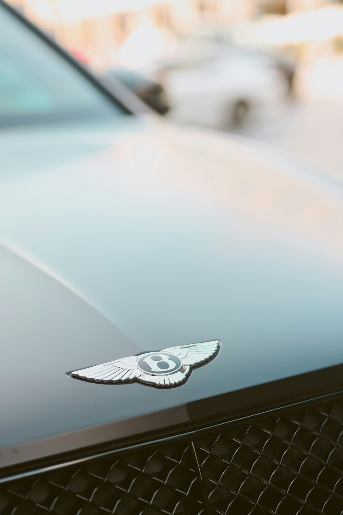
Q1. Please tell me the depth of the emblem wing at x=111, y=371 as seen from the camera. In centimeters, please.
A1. 121.1

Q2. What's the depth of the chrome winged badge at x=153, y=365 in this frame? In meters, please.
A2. 1.224

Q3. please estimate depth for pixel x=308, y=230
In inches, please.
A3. 64.1

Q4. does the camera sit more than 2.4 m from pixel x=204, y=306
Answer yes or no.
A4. no

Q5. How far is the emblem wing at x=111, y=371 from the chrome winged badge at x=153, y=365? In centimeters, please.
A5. 5.7

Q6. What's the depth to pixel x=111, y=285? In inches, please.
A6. 54.3

